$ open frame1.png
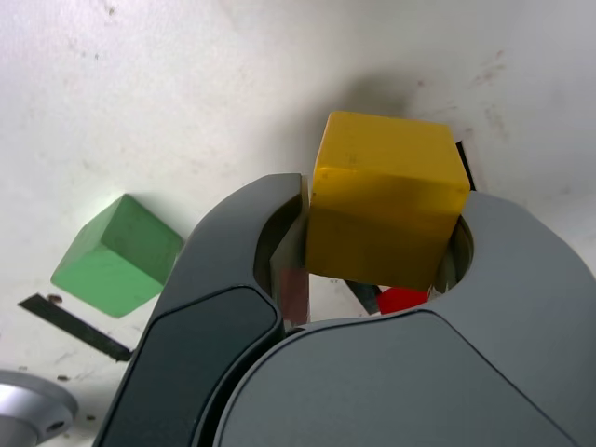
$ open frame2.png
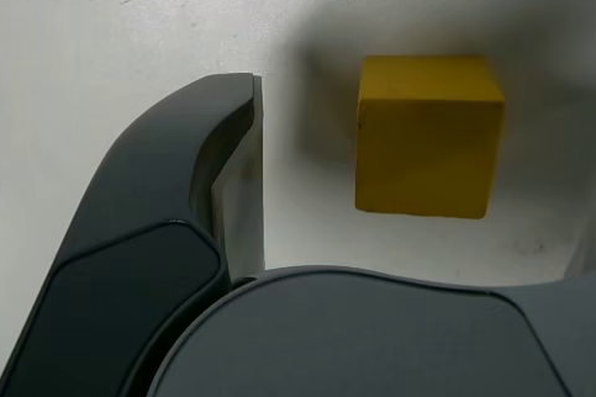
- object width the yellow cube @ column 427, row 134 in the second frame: 1.6 inches
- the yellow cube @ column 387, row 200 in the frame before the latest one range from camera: 3.6 inches
